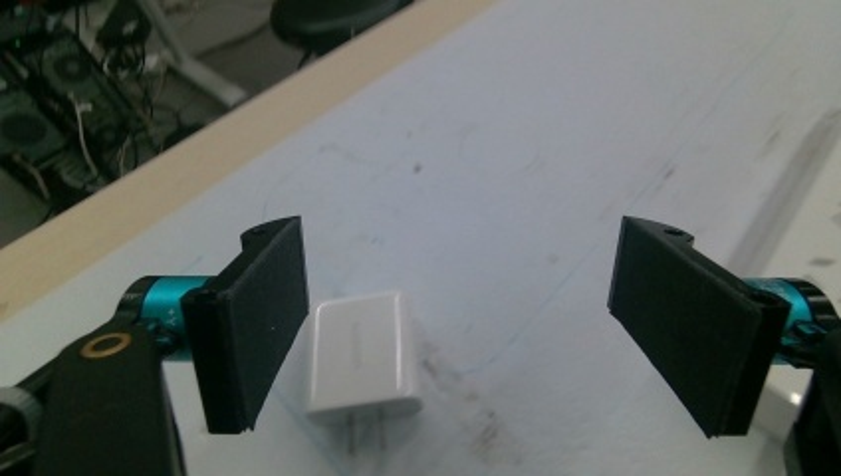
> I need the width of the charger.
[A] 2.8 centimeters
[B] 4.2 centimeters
B
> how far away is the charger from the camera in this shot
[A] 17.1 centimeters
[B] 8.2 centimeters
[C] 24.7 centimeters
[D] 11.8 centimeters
A
